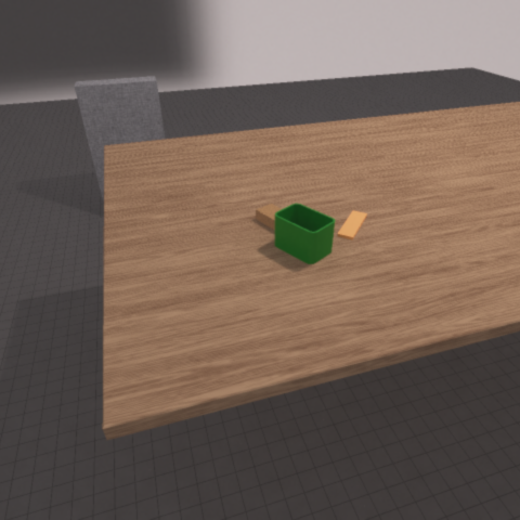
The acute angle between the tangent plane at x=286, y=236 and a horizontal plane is 90 degrees.
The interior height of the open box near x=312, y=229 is 0.07 meters.
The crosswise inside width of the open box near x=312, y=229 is 0.07 meters.
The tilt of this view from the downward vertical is 55 degrees.
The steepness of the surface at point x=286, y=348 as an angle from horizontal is 0 degrees.
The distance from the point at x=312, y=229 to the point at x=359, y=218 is 0.15 meters.
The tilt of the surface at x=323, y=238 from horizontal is 90 degrees.
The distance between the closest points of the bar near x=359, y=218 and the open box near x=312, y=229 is 0.05 meters.
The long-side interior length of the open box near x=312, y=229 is 0.10 meters.
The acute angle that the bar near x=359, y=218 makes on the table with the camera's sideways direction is 63 degrees.
